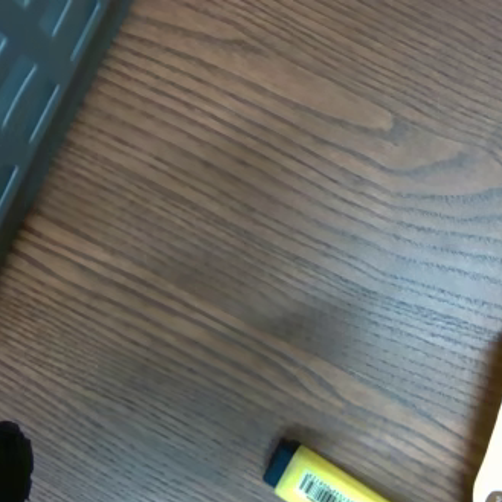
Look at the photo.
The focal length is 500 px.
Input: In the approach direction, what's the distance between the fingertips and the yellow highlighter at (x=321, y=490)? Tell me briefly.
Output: The yellow highlighter at (x=321, y=490): 8.8 cm.
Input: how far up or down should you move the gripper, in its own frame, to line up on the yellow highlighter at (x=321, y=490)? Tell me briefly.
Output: 11.4 cm down.
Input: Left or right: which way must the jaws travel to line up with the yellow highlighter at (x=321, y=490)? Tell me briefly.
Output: From what I can see, right.
